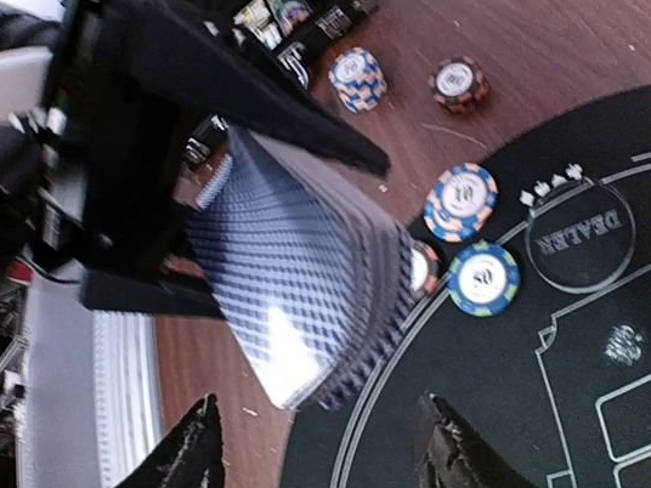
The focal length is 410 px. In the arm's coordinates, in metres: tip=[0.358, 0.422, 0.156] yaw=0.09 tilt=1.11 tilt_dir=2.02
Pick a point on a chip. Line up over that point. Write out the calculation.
Chip: at (483, 283)
Spot straight below the gripper: (474, 417)
Gap right in the image: about 0.018 m
Gap up in the image: about 0.069 m
Image right, in the arm's axes = (cos(yaw), sin(yaw)) = (cos(0.09), sin(0.09)) = (0.996, 0.090)
Image up, in the arm's axes = (-sin(yaw), cos(yaw)) = (-0.090, 0.996)
Move = gap right * image right + gap up * image up = 0.018 * (0.996, 0.090) + 0.069 * (-0.090, 0.996) = (0.012, 0.070) m
New position = tip + move = (0.358, 0.422) + (0.012, 0.070) = (0.370, 0.492) m
Distance to move = sqrt(0.012^2 + 0.070^2) = 0.071 m
Already lined up (within 0.02 m)? 0.071 >= 0.02, so no
